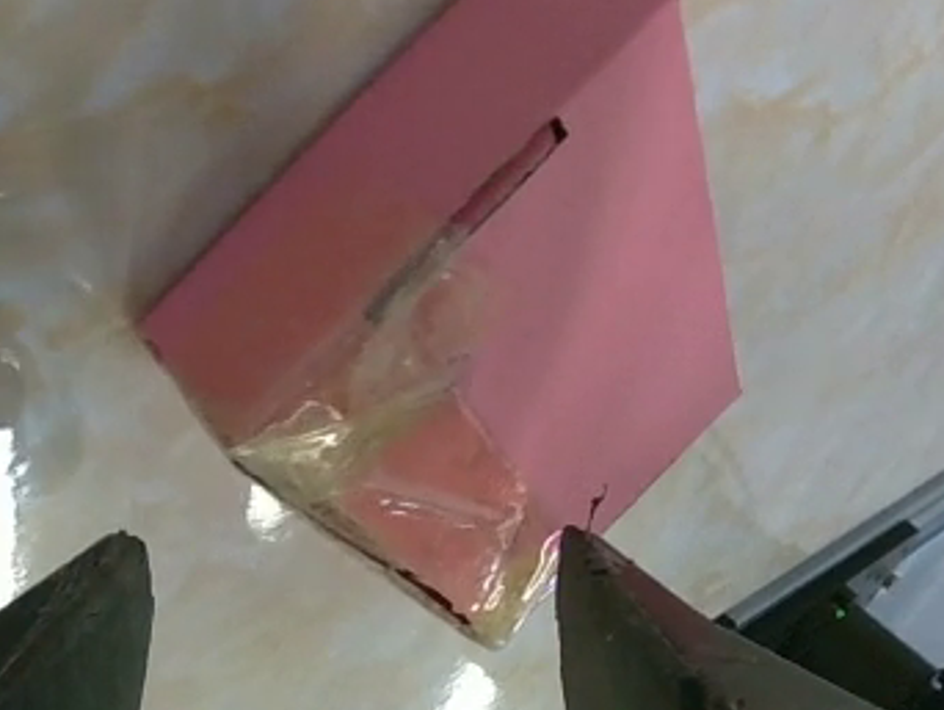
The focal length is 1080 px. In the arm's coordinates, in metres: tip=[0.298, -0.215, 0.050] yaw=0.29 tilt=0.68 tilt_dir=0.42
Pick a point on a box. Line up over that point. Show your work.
Box: pixel (547, 225)
Going straight down, the gripper lands at: (307, 518)
Error right in the image ≈ 0.041 m
Error up in the image ≈ 0.033 m
Image right, in the arm's axes = (cos(yaw), sin(yaw)) = (cos(0.29), sin(0.29)) = (0.958, 0.286)
Image up, in the arm's axes = (-sin(yaw), cos(yaw)) = (-0.286, 0.958)
Move = error right · image right + error up · image up = 0.041 · (0.958, 0.286) + 0.033 · (-0.286, 0.958) = (0.030, 0.043) m
Goal = tip + move = (0.298, -0.215) + (0.030, 0.043) = (0.328, -0.172) m
Length of the move = √(0.030² + 0.043²) = 0.052 m
Lined up to begin with (within 0.02 m)? 0.052 ≥ 0.02, so no
